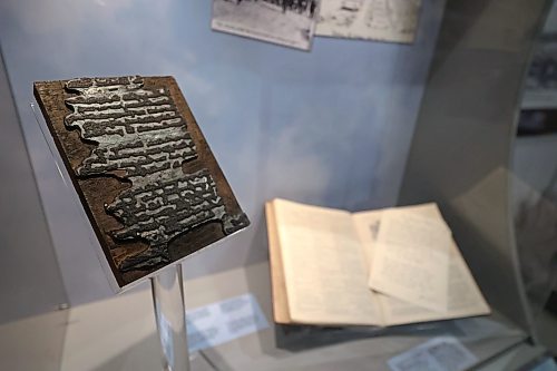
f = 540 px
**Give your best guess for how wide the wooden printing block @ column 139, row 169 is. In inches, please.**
4.8 inches

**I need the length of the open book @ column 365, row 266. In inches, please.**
11.2 inches

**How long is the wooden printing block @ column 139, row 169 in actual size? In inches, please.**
7.2 inches

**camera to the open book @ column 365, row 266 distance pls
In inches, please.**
29.9 inches

